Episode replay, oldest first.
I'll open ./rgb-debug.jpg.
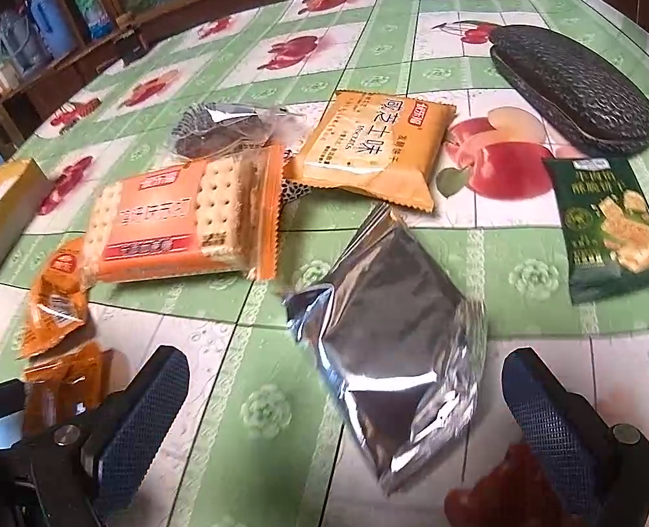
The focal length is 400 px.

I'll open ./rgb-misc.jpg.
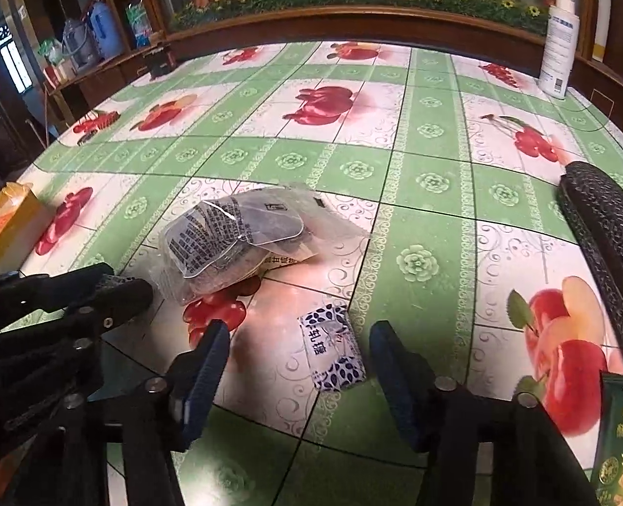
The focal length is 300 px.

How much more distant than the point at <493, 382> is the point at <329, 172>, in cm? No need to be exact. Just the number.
9
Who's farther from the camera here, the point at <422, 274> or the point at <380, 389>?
point at <422, 274>
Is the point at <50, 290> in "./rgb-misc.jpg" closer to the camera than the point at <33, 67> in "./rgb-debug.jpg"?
yes
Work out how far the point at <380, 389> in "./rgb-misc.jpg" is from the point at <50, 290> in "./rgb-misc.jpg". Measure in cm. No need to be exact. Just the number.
17
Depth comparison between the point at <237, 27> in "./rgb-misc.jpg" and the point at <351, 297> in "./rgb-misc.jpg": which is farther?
point at <237, 27> in "./rgb-misc.jpg"
